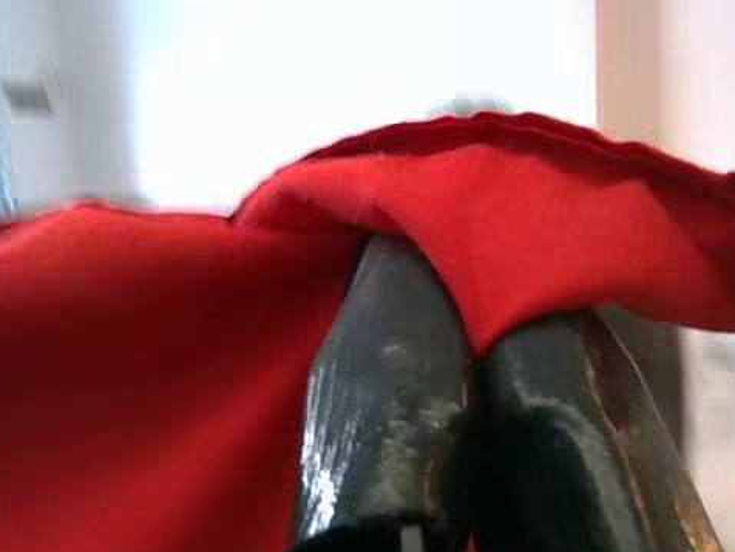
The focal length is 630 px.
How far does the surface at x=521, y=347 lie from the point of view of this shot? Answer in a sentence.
The surface at x=521, y=347 sits 5.8 cm from the camera.
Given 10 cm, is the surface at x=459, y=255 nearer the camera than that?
yes
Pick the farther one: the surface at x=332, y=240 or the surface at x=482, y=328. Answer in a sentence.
Between the surface at x=332, y=240 and the surface at x=482, y=328, the one lying at greater depth is the surface at x=332, y=240.
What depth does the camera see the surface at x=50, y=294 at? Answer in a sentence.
Seen from the camera, the surface at x=50, y=294 lies at a depth of 7.7 cm.
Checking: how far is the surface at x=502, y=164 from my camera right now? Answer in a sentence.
Relative to the camera, the surface at x=502, y=164 sits at a depth of 7.2 cm.
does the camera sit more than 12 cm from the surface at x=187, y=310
no
